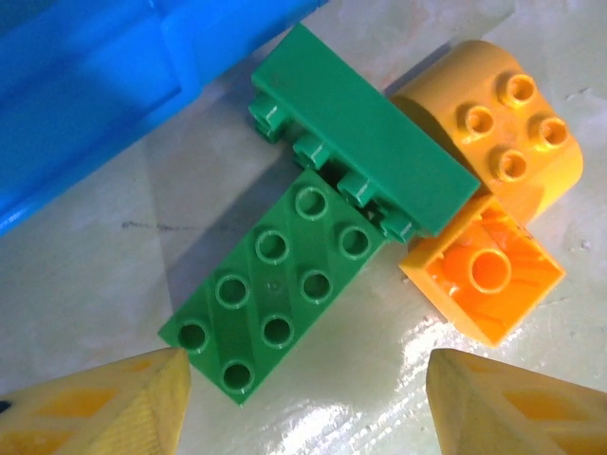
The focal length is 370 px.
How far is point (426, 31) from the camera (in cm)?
13.0
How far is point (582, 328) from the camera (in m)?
0.131
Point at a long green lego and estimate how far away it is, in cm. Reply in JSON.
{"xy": [389, 165], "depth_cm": 9.6}
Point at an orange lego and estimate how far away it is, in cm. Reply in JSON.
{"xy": [475, 101], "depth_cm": 11.0}
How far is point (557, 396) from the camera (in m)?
0.070
